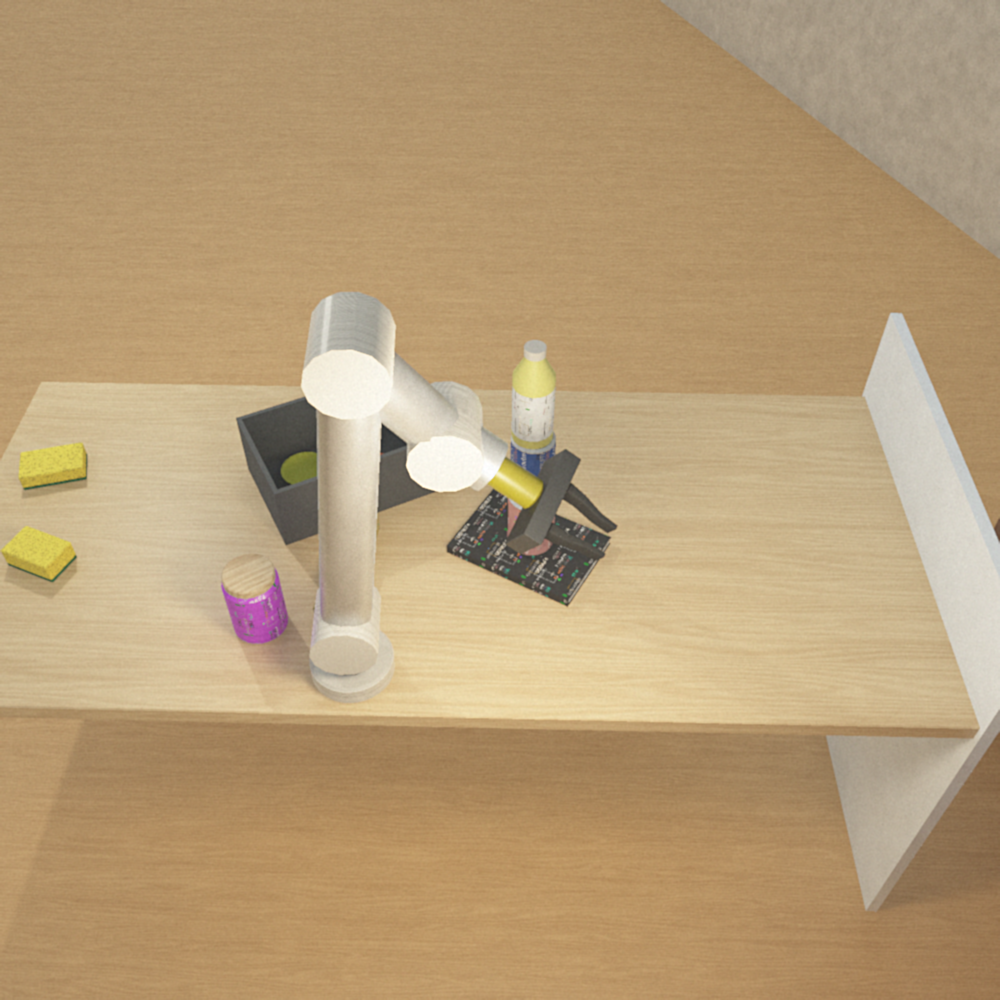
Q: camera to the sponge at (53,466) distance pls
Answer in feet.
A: 5.7 ft
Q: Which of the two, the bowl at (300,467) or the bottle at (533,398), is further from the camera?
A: the bowl
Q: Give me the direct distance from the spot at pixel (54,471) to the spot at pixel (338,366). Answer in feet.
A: 3.1 ft
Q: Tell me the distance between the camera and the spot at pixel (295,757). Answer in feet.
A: 6.8 ft
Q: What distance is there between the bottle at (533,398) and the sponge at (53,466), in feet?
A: 2.9 ft
